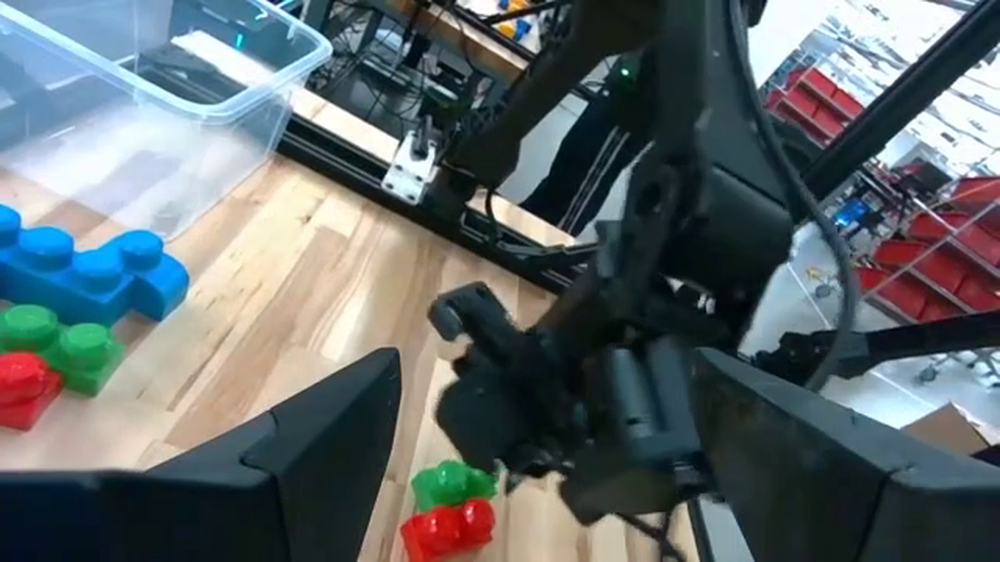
Q: Turned a quarter turn counterclockwise, would the green block at x=446, y=484 sit above the red block at x=28, y=383 in the picture?
A: yes B: no
A: A: yes
Q: If you cropped inward from the right edge of this photo, which would be cut off first, the green block at x=446, y=484 or the red block at x=28, y=383?
A: the green block B: the red block
A: A: the green block
